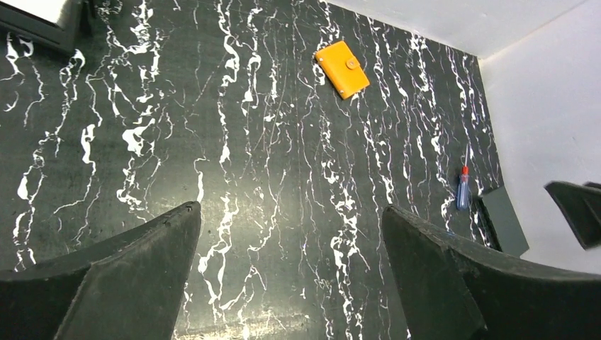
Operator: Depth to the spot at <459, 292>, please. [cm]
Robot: 8.1 centimetres
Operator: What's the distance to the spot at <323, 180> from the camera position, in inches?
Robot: 21.0 inches
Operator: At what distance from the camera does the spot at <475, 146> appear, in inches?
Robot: 29.9 inches
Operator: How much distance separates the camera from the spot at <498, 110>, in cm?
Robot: 82.9 centimetres
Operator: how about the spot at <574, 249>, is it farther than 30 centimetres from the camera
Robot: Yes
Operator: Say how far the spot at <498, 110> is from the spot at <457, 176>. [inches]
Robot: 11.3 inches
